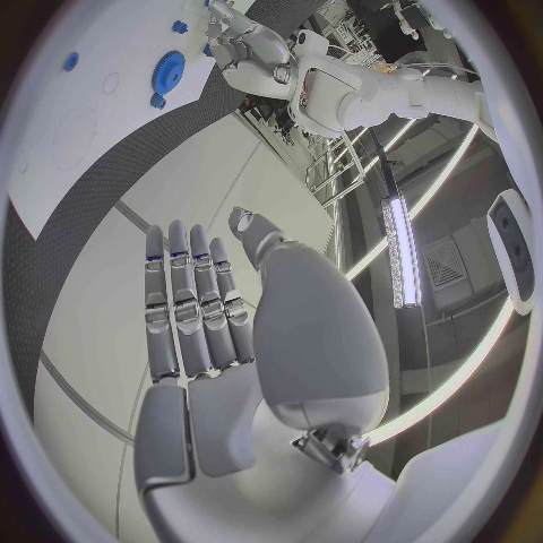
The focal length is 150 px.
<question>What is the depth value of point (215, 151)? Tell me briefly.</question>
<answer>Point (215, 151) lies at roughly 112.5 cm from the camera.</answer>
<question>Point (216, 212) from point (277, 119), distance? Tell me briefly.</question>
<answer>The segment joining point (216, 212) and point (277, 119) has a length of 134.0 cm.</answer>
<question>Is point (251, 181) farther from the camera than point (277, 119), or is it the other way around? Tell me briefly.</question>
<answer>Depth comparison of point (251, 181) and point (277, 119): the farther is point (277, 119).</answer>
